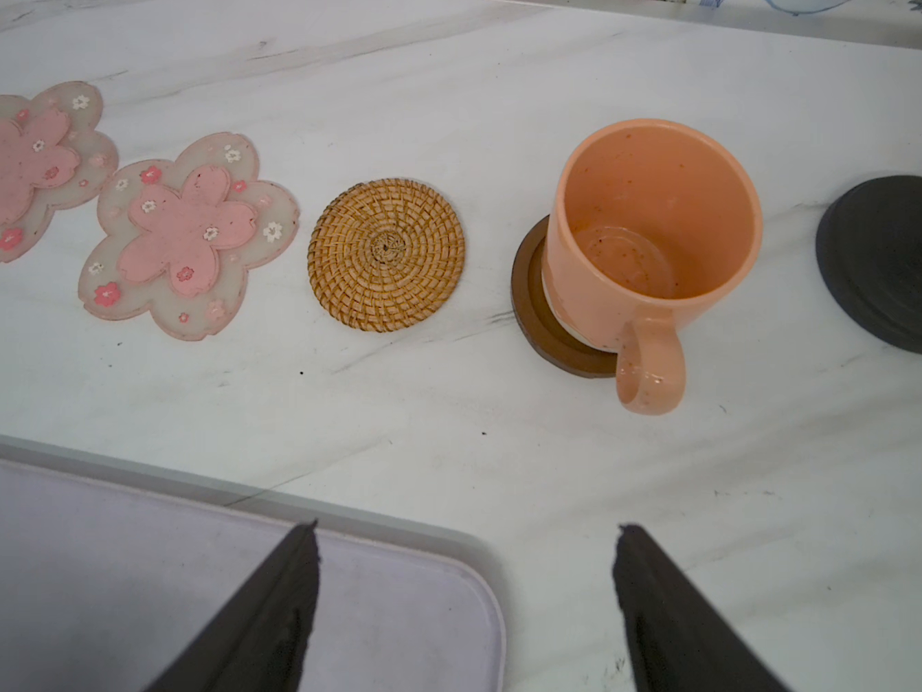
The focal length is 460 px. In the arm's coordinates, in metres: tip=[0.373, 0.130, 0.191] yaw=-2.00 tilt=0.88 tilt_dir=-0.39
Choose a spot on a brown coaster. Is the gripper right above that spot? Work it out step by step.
Brown coaster: pixel (542, 323)
Where the gripper would land: (482, 533)
Gap right in the image ≈ 0.038 m
Gap up in the image ≈ 0.110 m
Image right, in the arm's axes = (cos(yaw), sin(yaw)) = (cos(-2.00), sin(-2.00)) = (-0.416, -0.909)
Image up, in the arm's axes = (-sin(yaw), cos(yaw)) = (0.909, -0.416)
Move = gap right × image right + gap up × image up = 0.038 × (-0.416, -0.909) + 0.110 × (0.909, -0.416) = (0.084, -0.080) m
New position = tip + move = (0.373, 0.130) + (0.084, -0.080) = (0.457, 0.050) m
Distance to move = √(0.084² + (-0.080)²) = 0.116 m
Lined up (within 0.02 m)? 0.116 ≥ 0.02, so no
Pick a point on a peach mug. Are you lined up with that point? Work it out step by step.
Peach mug: pixel (653, 237)
Where the gripper would land: (482, 533)
Gap right in the image ≈ 0.106 m
Gap up in the image ≈ 0.155 m
Image right, in the arm's axes = (cos(yaw), sin(yaw)) = (cos(-2.00), sin(-2.00)) = (-0.416, -0.909)
Image up, in the arm's axes = (-sin(yaw), cos(yaw)) = (0.909, -0.416)
Move = gap right × image right + gap up × image up = 0.106 × (-0.416, -0.909) + 0.155 × (0.909, -0.416) = (0.097, -0.161) m
New position = tip + move = (0.373, 0.130) + (0.097, -0.161) = (0.470, -0.031) m
Distance to move = √(0.097² + (-0.161)²) = 0.188 m
Lined up (within 0.02 m)? 0.188 ≥ 0.02, so no
